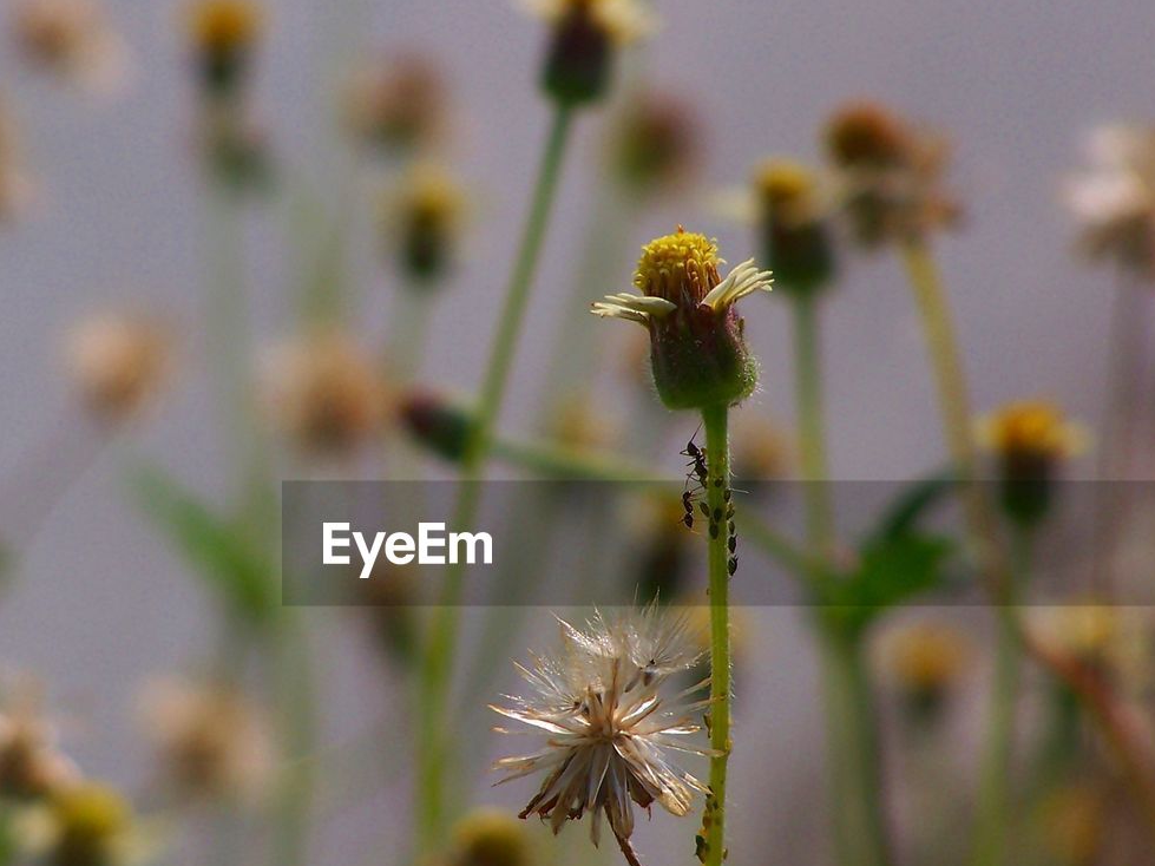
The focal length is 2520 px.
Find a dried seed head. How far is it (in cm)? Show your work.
Position in the image: (609, 721)
Endpoints: (557, 830), (648, 609)
Apparent size = sqrt((648 - 557)**2 + (830 - 609)**2) = 239 px
Actual size ~ 1.5 cm
Depth = focal length * actual size / apparent size = 2520 * 1.5 / 239 = 15.8 cm
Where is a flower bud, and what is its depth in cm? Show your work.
Position in the image: (691, 321)
Endpoints: (668, 236), (716, 404)
Apparent size = sqrt((716 - 668)**2 + (404 - 236)**2) = 175 px
Actual size ~ 1.1 cm
Depth = focal length * actual size / apparent size = 2520 * 1.1 / 175 = 15.8 cm
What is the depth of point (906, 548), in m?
0.235
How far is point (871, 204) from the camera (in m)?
0.264
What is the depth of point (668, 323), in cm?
16.5
